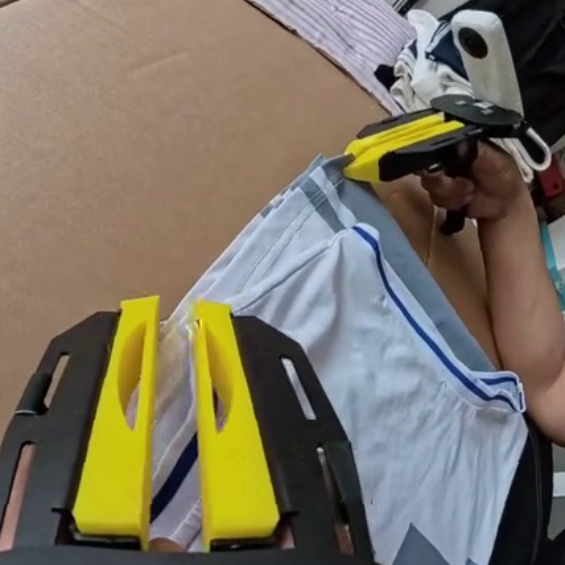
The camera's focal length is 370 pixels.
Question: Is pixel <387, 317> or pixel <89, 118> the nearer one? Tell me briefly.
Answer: Should be pixel <89, 118>.

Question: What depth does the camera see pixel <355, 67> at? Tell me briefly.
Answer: About 63.2 cm from the camera.

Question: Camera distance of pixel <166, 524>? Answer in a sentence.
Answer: The camera is 17.0 cm from pixel <166, 524>.

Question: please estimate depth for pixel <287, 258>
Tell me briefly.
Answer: Depth: 28.9 cm.

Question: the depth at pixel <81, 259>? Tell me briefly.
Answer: Close to 21.2 cm.

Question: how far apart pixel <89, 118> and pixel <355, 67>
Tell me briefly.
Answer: approx 54.3 cm

